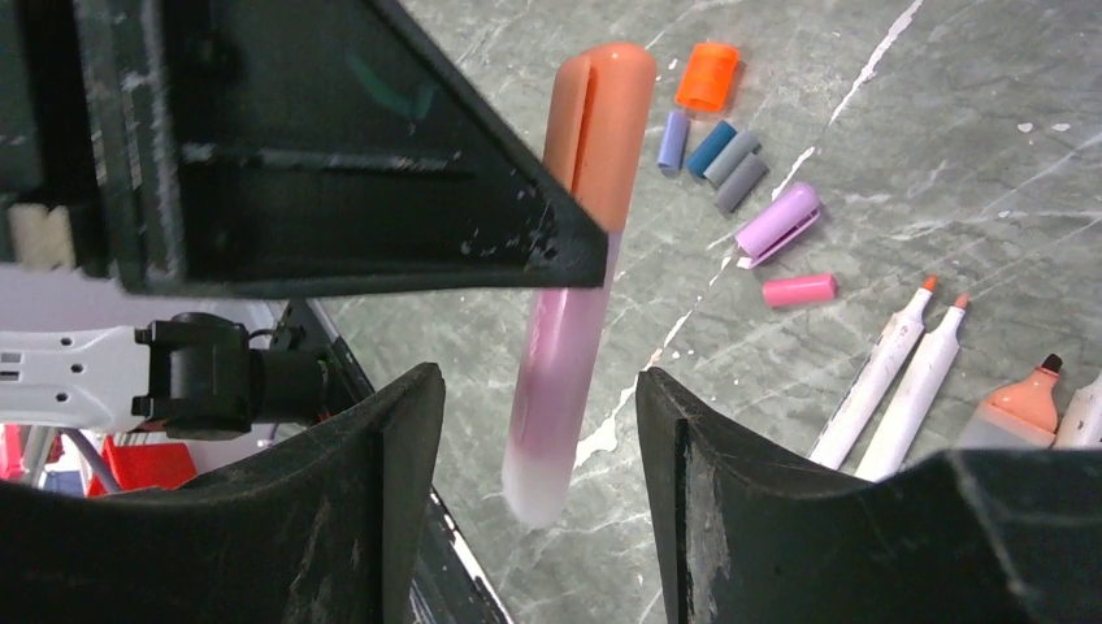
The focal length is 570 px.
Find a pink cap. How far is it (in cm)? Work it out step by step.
Location: (808, 289)
Opposite edges: (763, 295), (836, 285)
Size in the image = √((836 − 763)² + (295 − 285)²) = 74 px
True size ≈ 3.2 cm
Distance from the camera = focal length × true size ÷ size in the image = 570 × 3.2 ÷ 74 = 24.6 cm
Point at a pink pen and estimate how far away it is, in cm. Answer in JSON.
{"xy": [602, 91], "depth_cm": 11.8}
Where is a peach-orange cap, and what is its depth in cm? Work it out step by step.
Location: (714, 61)
Opposite edges: (685, 69), (731, 84)
Size in the image = √((731 − 685)² + (84 − 69)²) = 48 px
True size ≈ 2.6 cm
Distance from the camera = focal length × true size ÷ size in the image = 570 × 2.6 ÷ 48 = 30.9 cm
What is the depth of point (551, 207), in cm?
11.4
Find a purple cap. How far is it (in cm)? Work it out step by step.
Location: (790, 215)
Opposite edges: (746, 251), (817, 192)
Size in the image = √((817 − 746)² + (251 − 192)²) = 92 px
True size ≈ 4.0 cm
Distance from the camera = focal length × true size ÷ size in the image = 570 × 4.0 ÷ 92 = 24.8 cm
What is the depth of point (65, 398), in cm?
34.5
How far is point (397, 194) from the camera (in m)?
0.104
